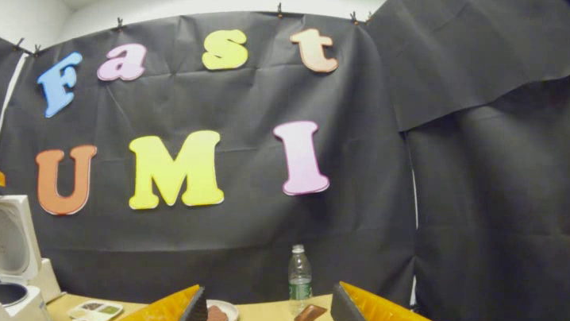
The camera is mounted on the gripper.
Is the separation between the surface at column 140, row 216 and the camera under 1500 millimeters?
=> yes
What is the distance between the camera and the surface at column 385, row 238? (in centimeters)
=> 90.3
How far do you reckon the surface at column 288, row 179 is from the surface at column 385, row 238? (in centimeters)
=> 46.4
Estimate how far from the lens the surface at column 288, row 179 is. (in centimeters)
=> 90.6
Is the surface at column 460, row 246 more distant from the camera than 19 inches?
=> yes
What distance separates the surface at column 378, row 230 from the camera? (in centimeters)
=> 90.8
